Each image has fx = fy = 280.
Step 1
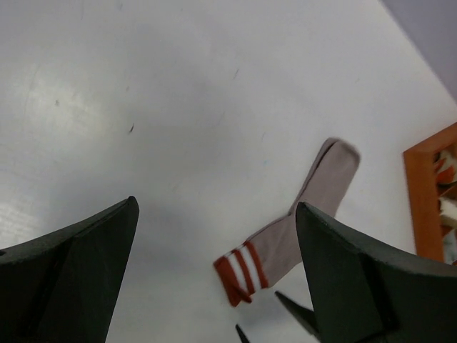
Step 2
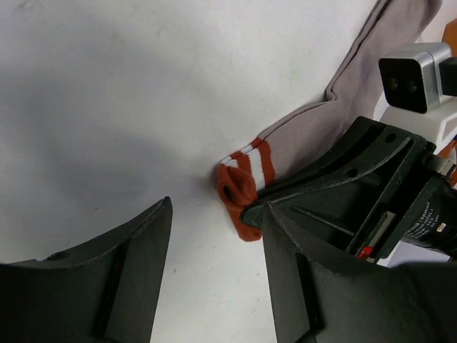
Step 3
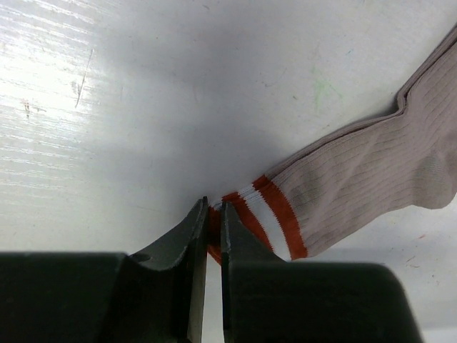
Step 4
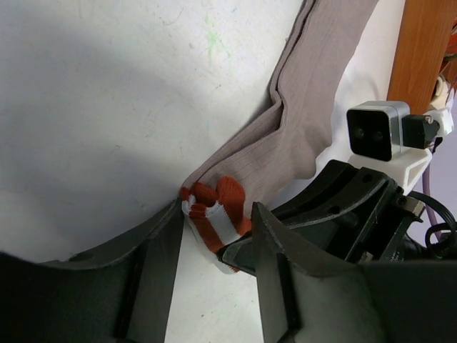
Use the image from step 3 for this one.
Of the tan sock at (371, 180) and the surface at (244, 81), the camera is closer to the surface at (244, 81).
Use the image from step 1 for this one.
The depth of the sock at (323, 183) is 426 millimetres.
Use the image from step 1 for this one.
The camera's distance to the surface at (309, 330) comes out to 283 millimetres.
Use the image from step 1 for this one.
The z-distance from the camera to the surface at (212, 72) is 327 millimetres.
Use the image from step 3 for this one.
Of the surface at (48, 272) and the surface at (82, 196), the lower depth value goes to the surface at (48, 272).
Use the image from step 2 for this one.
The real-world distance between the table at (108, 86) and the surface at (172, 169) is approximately 57 millimetres.
